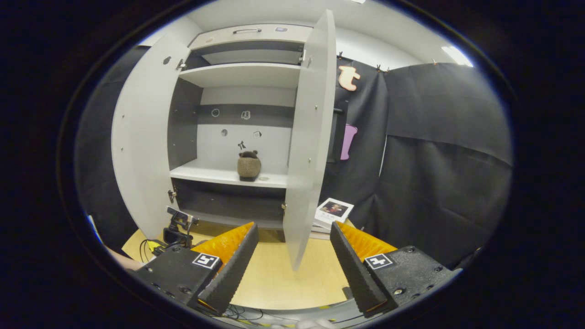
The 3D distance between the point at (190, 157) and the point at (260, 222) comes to 19.6 in.
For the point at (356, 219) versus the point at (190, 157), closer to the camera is the point at (190, 157).
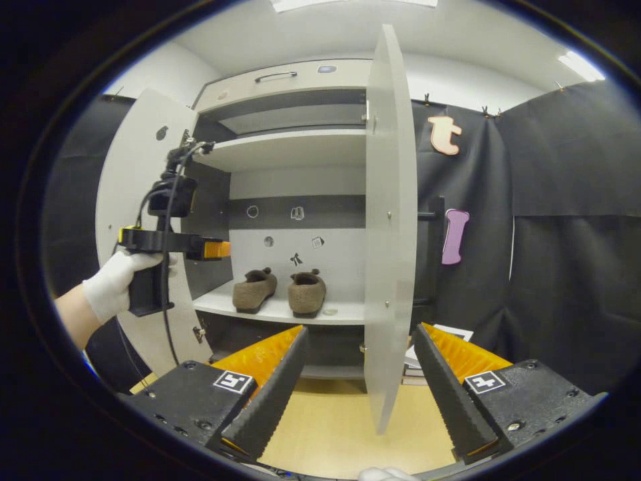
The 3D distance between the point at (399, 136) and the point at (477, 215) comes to 39.2 in.
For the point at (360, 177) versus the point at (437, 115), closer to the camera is the point at (360, 177).
